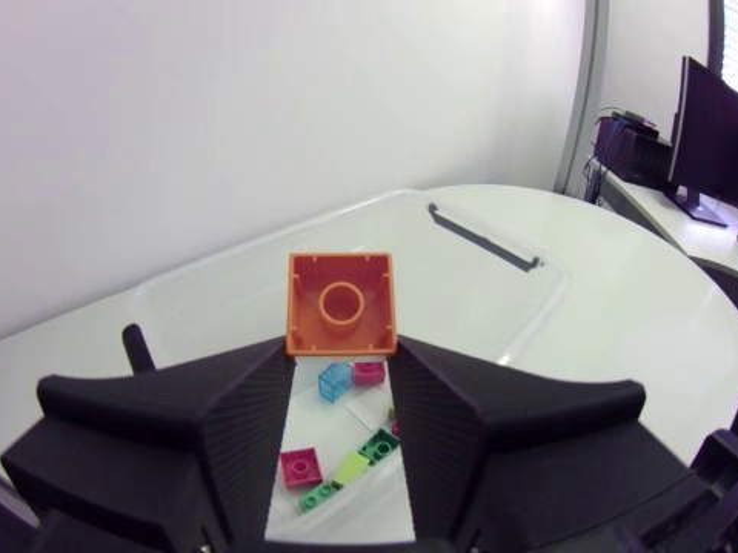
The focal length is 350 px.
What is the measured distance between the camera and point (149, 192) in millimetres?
407

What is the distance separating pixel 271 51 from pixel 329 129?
0.175m

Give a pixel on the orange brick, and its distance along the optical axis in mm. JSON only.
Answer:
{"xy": [342, 304], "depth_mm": 111}

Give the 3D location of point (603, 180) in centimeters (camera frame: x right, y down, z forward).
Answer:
(96.0, -36.4, 114.3)

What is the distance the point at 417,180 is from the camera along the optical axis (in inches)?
30.35

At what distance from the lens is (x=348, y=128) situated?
0.573 m

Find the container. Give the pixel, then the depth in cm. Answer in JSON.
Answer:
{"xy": [217, 280], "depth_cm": 23.3}

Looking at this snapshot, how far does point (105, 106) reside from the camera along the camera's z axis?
302 millimetres

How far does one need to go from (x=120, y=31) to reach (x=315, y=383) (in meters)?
0.480

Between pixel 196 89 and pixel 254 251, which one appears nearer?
pixel 254 251

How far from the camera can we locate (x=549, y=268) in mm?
252

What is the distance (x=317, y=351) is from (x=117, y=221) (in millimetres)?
456

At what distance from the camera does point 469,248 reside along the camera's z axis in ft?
1.030

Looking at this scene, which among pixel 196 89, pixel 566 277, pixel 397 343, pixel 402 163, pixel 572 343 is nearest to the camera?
pixel 397 343

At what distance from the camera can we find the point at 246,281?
250mm

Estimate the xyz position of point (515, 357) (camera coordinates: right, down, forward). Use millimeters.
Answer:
(82, 46, 180)

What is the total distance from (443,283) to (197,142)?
0.374 metres

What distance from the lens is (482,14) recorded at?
61.2 centimetres

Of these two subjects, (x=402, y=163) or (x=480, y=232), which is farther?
(x=402, y=163)
